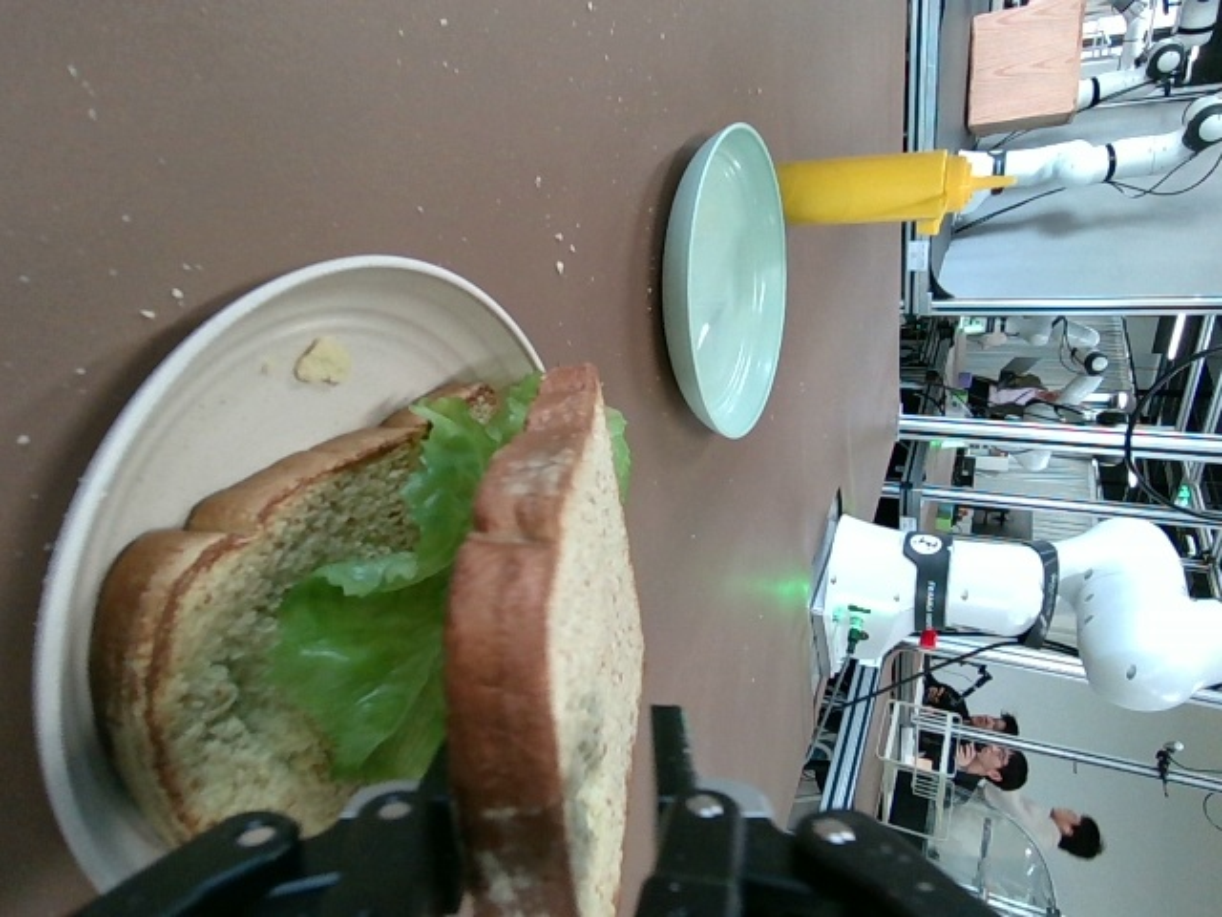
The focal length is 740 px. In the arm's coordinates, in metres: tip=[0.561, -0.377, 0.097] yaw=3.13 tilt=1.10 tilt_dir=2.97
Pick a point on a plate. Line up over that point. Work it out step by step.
Plate: pixel (222, 409)
Going straight down, the gripper lands at: (354, 681)
Gap right in the image ≈ -0.005 m
Gap up in the image ≈ 0.072 m
Image right, in the arm's axes = (cos(yaw), sin(yaw)) = (cos(3.13), sin(3.13)) = (-1.000, 0.012)
Image up, in the arm's axes = (-sin(yaw), cos(yaw)) = (-0.012, -1.000)
Move = gap right * image right + gap up * image up = -0.005 * (-1.000, 0.012) + 0.072 * (-0.012, -1.000) = (0.004, -0.072) m
New position = tip + move = (0.561, -0.377) + (0.004, -0.072) = (0.565, -0.449) m
Length of the move = sqrt(0.004^2 + (-0.072)^2) = 0.072 m
Lined up to begin with (within 0.02 m)? 0.072 >= 0.02, so no
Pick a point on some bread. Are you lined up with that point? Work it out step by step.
Bread: pixel (545, 650)
Going straight down, the gripper lands at: (354, 681)
Gap right in the image ≈ -0.044 m, ignoring height (the point only appears right of the landing spot because of the viewpoint)
Gap up in the image ≈ 0.049 m
Image right, in the arm's axes = (cos(yaw), sin(yaw)) = (cos(3.13), sin(3.13)) = (-1.000, 0.012)
Image up, in the arm's axes = (-sin(yaw), cos(yaw)) = (-0.012, -1.000)
Move = gap right * image right + gap up * image up = -0.044 * (-1.000, 0.012) + 0.049 * (-0.012, -1.000) = (0.043, -0.050) m
New position = tip + move = (0.561, -0.377) + (0.043, -0.050) = (0.604, -0.427) m
Length of the move = sqrt(0.043^2 + (-0.050)^2) = 0.066 m
Lined up (within 0.02 m)? 0.066 >= 0.02, so no
